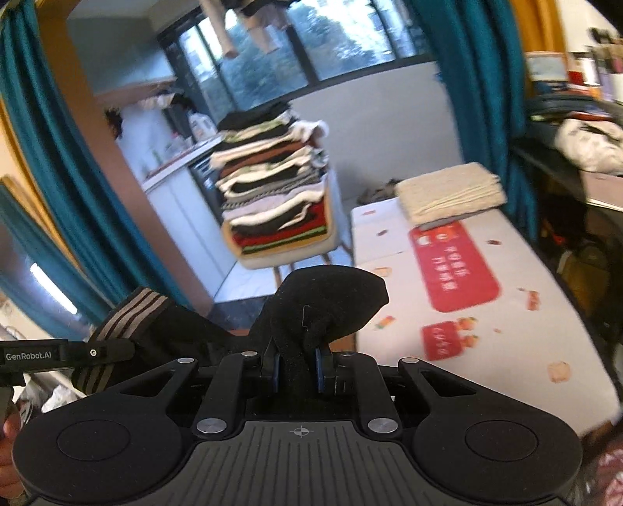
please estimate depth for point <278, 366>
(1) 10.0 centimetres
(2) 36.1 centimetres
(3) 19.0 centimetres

(1)

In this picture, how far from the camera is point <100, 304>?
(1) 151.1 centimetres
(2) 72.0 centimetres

(1)

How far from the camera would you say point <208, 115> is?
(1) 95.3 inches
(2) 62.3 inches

(1)

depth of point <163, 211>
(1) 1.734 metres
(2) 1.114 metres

(1)

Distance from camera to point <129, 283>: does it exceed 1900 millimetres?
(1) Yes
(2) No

(2)

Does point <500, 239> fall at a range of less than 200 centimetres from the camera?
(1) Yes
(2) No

(1)

